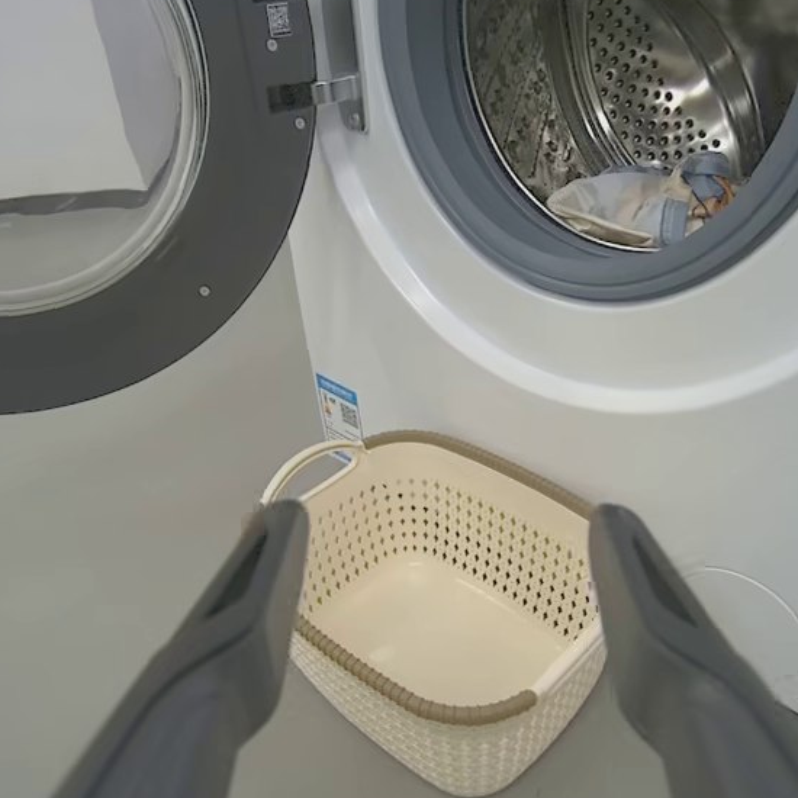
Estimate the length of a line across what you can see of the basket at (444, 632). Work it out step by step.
True size ≈ 28.4 cm
Opposite edges: (416, 432), (468, 795)
Size in the image = √((468 - 416)² + (795 - 432)²) = 367 px
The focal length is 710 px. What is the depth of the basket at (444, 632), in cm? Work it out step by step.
Distance from the camera = focal length × true size / size in the image = 710 × 28.4 / 367 = 54.9 cm
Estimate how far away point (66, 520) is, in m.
0.75
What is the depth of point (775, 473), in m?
0.43
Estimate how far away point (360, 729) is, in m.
0.49
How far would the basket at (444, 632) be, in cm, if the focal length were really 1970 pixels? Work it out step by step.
Distance from the camera = focal length × true size / size in the image = 1970 × 28.4 / 367 = 152.4 cm
